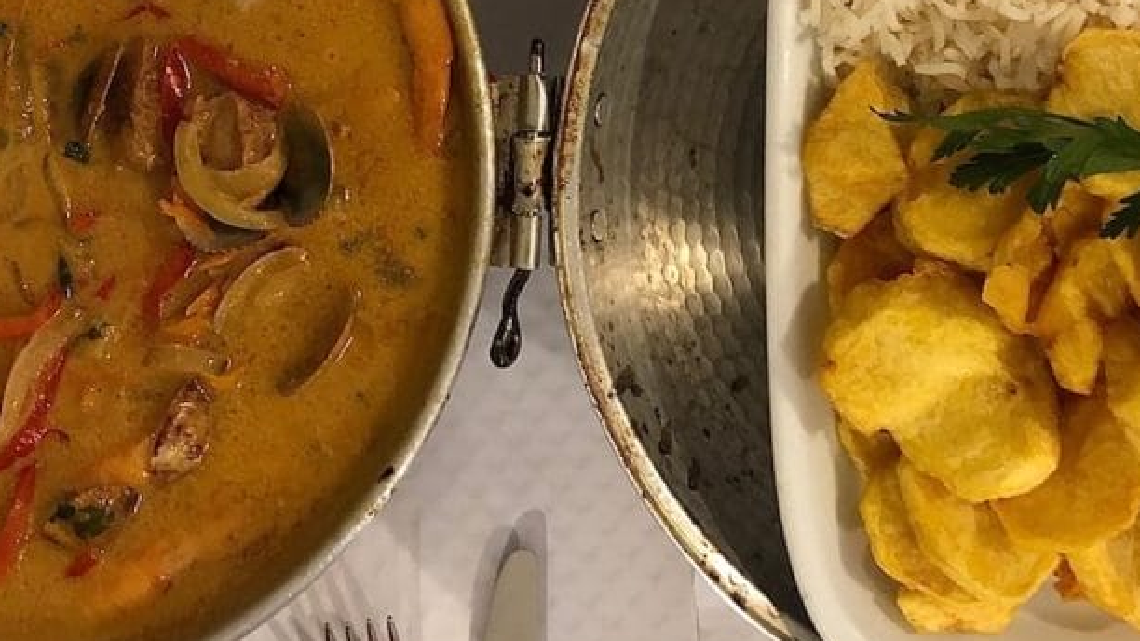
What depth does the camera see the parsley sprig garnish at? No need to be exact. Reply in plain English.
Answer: The parsley sprig garnish lies at roughly 42cm from the camera.
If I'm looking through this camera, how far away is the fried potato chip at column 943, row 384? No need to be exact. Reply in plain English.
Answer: As far as I can tell, the fried potato chip at column 943, row 384 is 44cm from the camera.
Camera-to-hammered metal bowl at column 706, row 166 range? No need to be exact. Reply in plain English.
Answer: From the lens, the hammered metal bowl at column 706, row 166 is about 51cm away.
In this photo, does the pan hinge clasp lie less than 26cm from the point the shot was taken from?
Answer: No.
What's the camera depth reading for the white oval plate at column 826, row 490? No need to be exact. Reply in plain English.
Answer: The camera is separated from the white oval plate at column 826, row 490 by 46cm.
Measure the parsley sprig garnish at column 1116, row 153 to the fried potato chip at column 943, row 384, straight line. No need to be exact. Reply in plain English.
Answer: The parsley sprig garnish at column 1116, row 153 and the fried potato chip at column 943, row 384 sit about 7cm from each other.
